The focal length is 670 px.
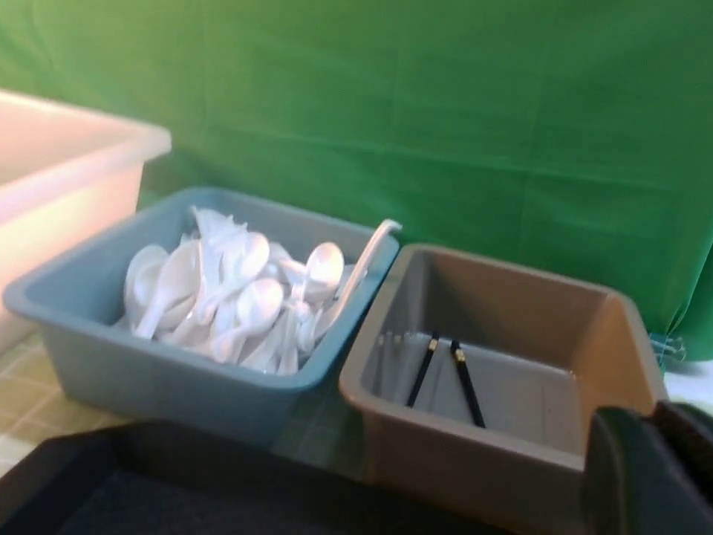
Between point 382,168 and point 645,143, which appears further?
point 382,168

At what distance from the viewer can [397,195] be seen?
665 millimetres

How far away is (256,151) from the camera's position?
682 mm

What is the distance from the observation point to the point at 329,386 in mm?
591

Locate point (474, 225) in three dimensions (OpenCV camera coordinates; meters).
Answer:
(0.117, -0.041, 0.658)

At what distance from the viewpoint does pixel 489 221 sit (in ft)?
2.14

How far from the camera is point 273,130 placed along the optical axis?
0.67 meters

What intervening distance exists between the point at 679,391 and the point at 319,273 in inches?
15.44

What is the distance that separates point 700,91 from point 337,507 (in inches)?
17.58

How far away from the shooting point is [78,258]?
0.52 metres

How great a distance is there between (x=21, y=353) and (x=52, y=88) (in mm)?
290

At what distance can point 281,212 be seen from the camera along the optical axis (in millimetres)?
678

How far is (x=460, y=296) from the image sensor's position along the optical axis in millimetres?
670

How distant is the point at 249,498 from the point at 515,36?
0.43 metres

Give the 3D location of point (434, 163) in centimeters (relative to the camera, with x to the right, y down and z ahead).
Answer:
(7.5, -10.0, 64.1)

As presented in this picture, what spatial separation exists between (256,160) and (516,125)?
25.8 centimetres

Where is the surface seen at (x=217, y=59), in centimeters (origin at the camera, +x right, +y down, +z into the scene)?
(-13.0, -19.6, 65.2)

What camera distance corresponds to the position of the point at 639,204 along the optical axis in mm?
611

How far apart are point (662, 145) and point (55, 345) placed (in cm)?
51.5

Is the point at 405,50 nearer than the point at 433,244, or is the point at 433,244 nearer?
the point at 405,50

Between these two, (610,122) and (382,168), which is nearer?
(610,122)
